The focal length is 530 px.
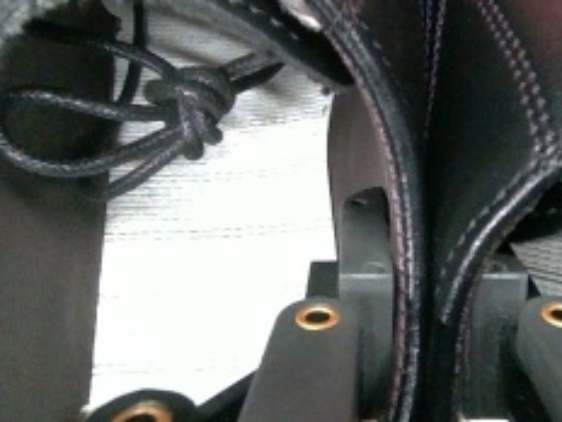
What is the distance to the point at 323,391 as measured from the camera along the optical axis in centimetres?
6.0

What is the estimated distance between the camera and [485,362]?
7.7cm

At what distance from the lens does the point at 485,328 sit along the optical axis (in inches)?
2.98

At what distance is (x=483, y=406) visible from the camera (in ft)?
0.256

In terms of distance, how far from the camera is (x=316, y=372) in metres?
0.063

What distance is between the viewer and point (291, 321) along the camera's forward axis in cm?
7.4
